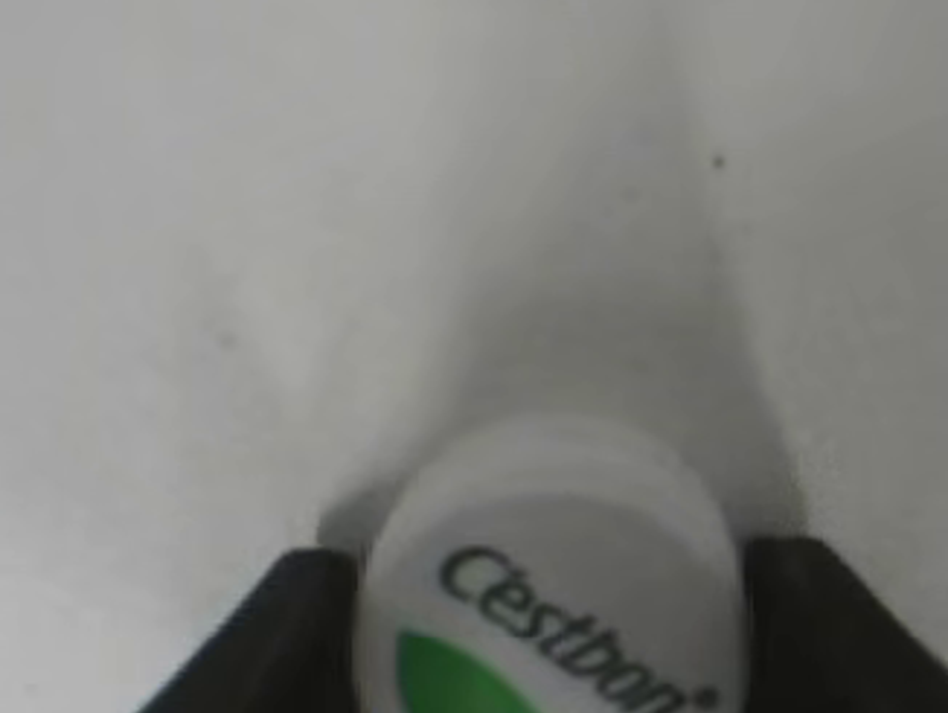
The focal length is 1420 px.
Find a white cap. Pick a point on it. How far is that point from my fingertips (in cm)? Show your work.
Where the fingertips would meet: at (557, 651), depth: about 12.1 cm
White cap: at (553, 609), depth: about 10.5 cm
Ahead = object depth - fingertip depth = 10.5 - 12.1 = -1.6 cm
Right of the fingertips: about 0.0 cm
Down from the fingertips: about -0.6 cm
Distance = sqrt(ahead^2 + right^2 + down^2) = sqrt((-1.6)^2 + 0.0^2 + (-0.6)^2) = 1.7 cm
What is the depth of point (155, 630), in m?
0.14
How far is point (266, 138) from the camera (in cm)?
11.7
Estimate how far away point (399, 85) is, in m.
0.12
